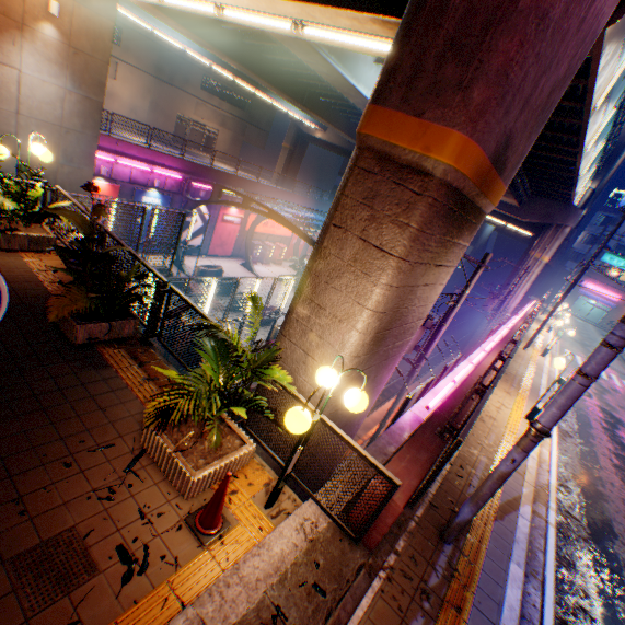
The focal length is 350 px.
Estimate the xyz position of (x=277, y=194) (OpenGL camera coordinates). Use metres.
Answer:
(-3.29, 10.95, -33.06)

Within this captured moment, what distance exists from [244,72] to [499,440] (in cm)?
2754

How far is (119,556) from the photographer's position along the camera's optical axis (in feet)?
11.1

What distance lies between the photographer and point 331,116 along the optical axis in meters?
32.0

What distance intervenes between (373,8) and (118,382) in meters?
6.80

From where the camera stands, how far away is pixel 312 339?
5468 mm

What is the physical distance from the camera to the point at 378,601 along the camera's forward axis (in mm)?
4163

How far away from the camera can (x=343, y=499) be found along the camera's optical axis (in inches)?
198

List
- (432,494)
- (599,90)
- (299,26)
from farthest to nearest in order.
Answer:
(599,90) > (299,26) > (432,494)

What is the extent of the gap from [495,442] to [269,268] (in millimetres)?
28430

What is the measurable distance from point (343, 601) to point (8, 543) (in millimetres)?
3499

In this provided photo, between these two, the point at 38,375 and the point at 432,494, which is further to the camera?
the point at 432,494

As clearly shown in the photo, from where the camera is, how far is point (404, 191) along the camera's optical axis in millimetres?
4469

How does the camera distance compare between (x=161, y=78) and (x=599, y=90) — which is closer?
(x=599, y=90)

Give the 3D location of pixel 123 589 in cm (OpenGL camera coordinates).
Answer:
(-177, -260, -316)

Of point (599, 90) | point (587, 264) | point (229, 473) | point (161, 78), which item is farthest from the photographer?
point (161, 78)

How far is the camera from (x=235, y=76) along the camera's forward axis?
29260 millimetres

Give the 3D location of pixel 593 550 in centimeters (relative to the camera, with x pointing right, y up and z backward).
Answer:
(569, -482, -697)

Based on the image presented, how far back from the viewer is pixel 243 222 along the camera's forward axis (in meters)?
31.7

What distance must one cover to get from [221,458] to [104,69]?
715 inches

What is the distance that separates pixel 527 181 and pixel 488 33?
27712 millimetres

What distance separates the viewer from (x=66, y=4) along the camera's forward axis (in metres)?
13.5
